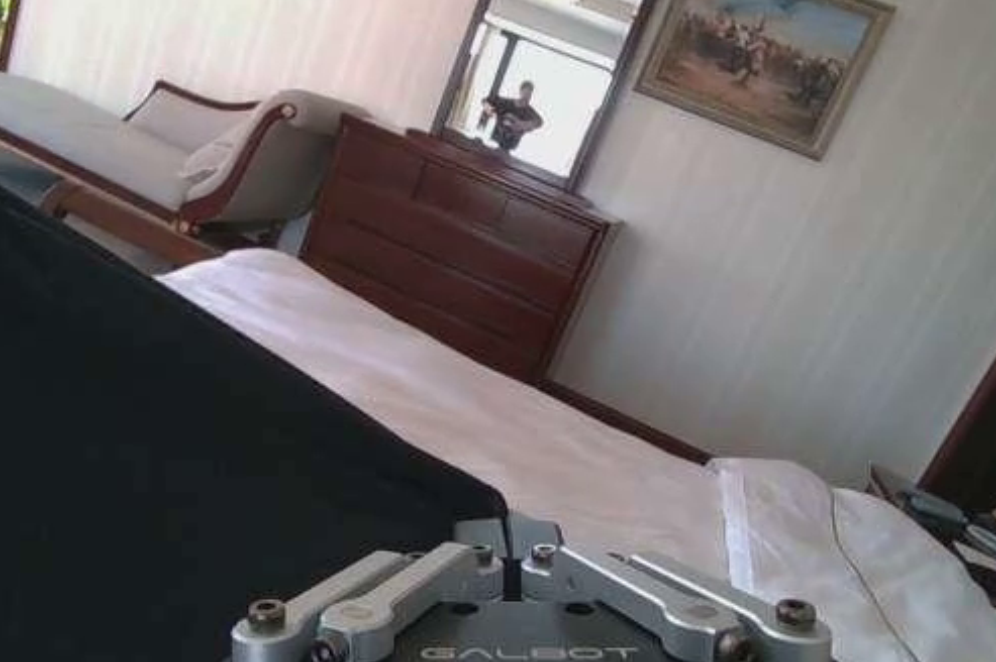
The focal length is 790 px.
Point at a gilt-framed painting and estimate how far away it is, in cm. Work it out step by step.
Position in the image: (762, 49)
Edge pixels: (668, 12), (857, 83)
Apparent span = sqrt((857 - 668)^2 + (83 - 12)^2) = 202 px
Physical span: about 79.7 cm
Distance from the camera = focal length * physical span / apparent span = 790 * 79.7 / 202 = 311.7 cm
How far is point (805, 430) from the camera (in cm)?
339.5
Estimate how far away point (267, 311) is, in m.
1.42
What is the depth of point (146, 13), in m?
3.90
